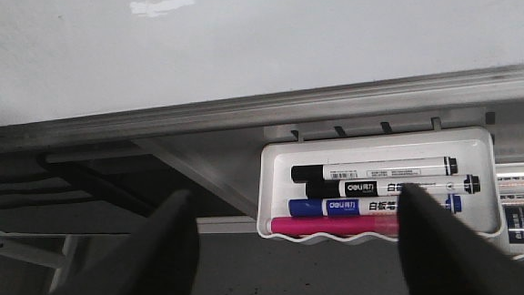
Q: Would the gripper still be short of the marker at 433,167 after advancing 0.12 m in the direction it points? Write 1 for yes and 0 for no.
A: 1
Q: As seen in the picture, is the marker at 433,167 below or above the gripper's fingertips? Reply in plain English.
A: The marker at 433,167 appears above the gripper's fingertips in the picture.
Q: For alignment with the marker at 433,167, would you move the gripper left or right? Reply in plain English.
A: To bring the tool in line with the marker at 433,167, nudge it right.
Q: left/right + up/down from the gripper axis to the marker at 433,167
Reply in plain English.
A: To line the gripper up with the marker at 433,167 in its own frame, it should move 0.117 m to the right and 0.111 m down.
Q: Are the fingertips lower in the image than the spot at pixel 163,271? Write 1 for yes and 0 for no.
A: 0.
